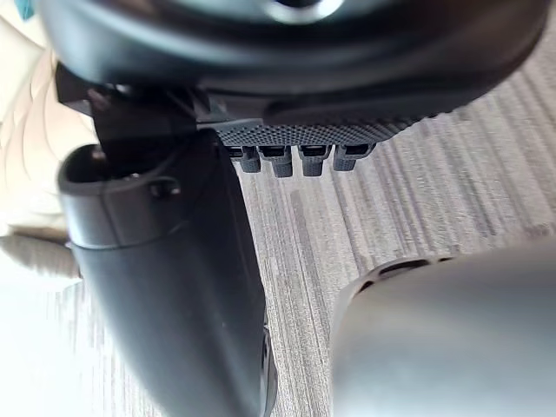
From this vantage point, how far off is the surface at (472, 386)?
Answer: 0.088 m
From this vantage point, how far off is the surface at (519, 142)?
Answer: 0.474 m
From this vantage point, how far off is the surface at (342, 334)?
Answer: 0.140 m
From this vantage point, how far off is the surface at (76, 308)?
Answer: 1.171 m
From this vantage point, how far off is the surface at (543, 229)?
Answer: 0.436 m
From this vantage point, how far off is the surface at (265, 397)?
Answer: 0.077 m
